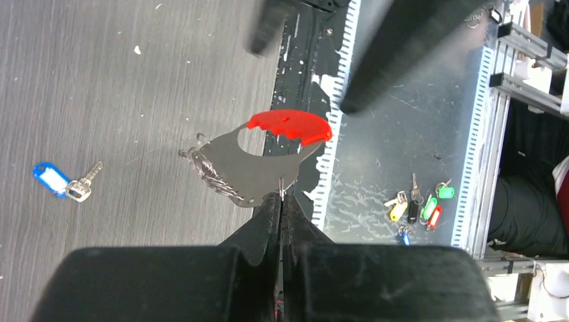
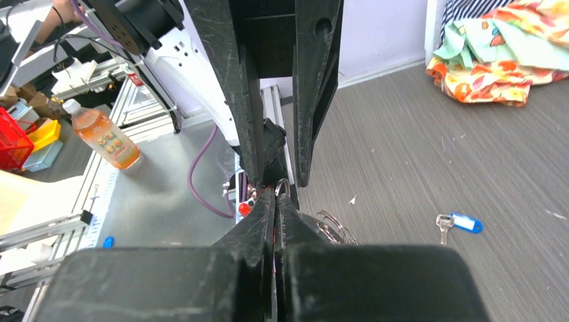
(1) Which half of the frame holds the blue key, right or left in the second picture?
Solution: right
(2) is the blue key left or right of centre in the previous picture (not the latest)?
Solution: left
